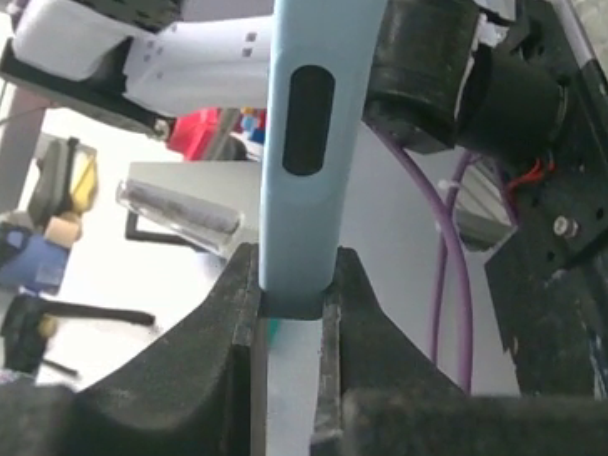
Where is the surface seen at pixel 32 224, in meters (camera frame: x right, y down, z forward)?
(-1.072, -0.018, 2.912)

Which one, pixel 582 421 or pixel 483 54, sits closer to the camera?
pixel 582 421

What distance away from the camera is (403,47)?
0.366m

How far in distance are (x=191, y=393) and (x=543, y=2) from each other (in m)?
0.467

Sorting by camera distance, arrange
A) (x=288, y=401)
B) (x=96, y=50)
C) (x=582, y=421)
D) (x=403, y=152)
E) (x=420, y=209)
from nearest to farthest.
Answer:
1. (x=582, y=421)
2. (x=403, y=152)
3. (x=96, y=50)
4. (x=420, y=209)
5. (x=288, y=401)

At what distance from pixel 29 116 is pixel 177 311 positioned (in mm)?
2022

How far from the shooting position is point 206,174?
827mm

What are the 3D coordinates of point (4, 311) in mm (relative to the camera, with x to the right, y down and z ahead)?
(-1179, 323, 2926)

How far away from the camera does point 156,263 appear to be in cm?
293.9

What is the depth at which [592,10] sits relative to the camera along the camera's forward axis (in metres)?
0.439

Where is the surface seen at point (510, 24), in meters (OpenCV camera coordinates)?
(0.147, -0.145, 0.502)

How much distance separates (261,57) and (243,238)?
40.7cm

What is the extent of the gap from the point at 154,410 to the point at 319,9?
0.166 ft

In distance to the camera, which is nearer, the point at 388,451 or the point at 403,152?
the point at 388,451

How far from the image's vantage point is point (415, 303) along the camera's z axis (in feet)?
1.777

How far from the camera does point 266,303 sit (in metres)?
0.122

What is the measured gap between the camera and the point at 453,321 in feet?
1.581

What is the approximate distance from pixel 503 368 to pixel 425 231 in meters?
0.158

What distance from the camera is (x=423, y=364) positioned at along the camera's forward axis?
0.090 m

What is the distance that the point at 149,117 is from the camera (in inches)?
21.25

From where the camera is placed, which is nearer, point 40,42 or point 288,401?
point 40,42

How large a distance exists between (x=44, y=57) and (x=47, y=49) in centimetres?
1.8

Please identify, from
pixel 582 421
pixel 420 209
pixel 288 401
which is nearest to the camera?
pixel 582 421
